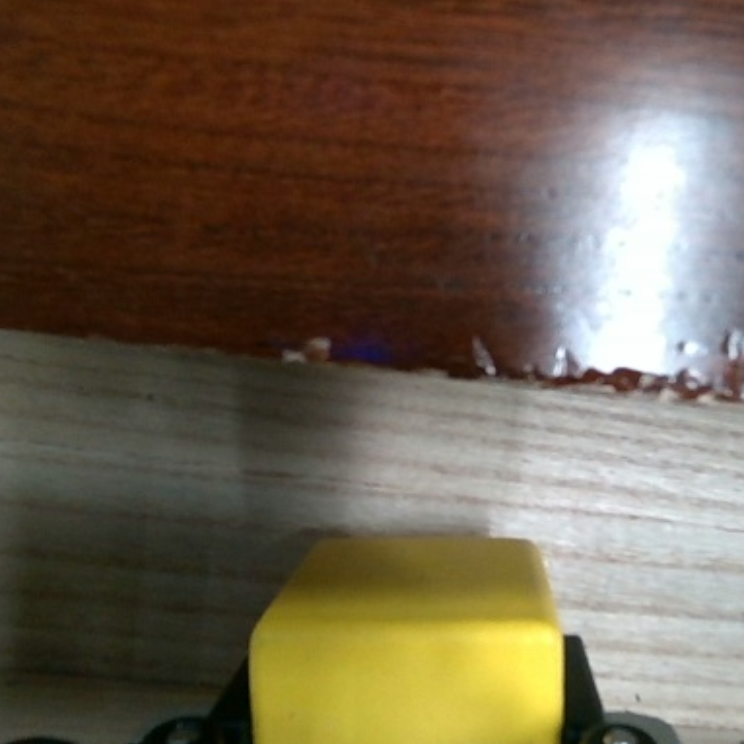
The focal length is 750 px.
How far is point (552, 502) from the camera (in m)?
0.195
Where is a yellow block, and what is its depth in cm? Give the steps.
Pixel: (408, 655)
Edge pixels: (253, 701), (562, 701)
Apparent size = 562 - 253 = 309 px
Actual size ~ 4.9 cm
Depth = focal length * actual size / apparent size = 750 * 4.9 / 309 = 11.9 cm
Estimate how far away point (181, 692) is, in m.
0.190
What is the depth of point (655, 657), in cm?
20.1
